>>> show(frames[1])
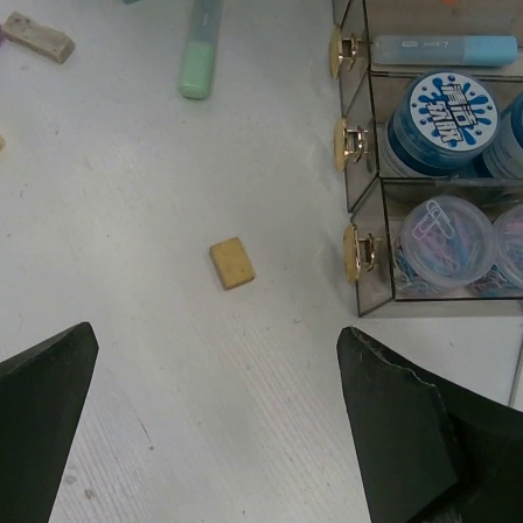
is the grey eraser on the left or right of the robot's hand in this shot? left
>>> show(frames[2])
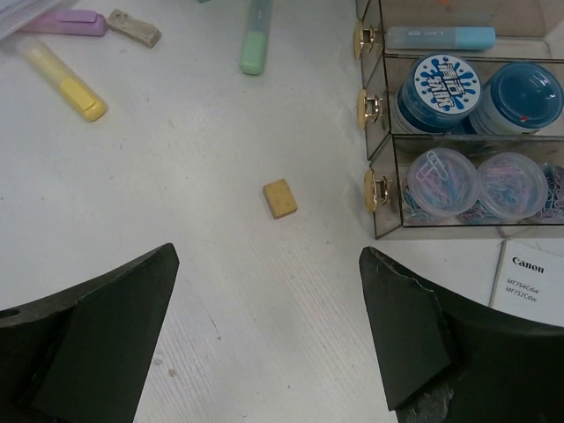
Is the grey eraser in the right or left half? left
